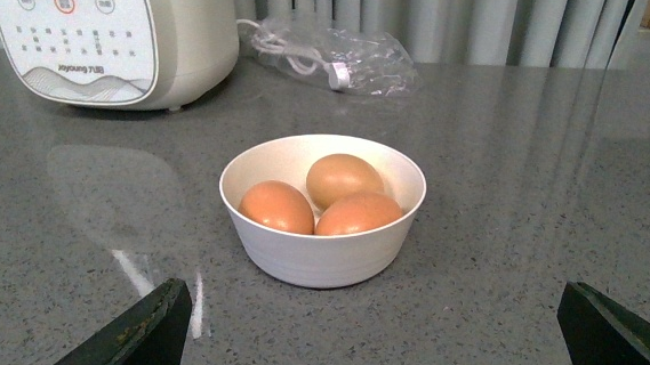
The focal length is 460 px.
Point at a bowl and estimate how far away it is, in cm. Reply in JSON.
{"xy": [304, 260], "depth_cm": 23.3}
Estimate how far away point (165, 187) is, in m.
0.349
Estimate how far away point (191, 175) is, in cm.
36.7
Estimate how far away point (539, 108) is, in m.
0.525
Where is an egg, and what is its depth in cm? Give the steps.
Position in the image: (272, 203)
Endpoints: (245, 194), (313, 217)
Size in pixels = √((313 - 245)² + (217 - 194)²) = 72 px
True size ≈ 4.2 cm
Depth = focal length × true size / size in pixels = 460 × 4.2 / 72 = 26.8 cm
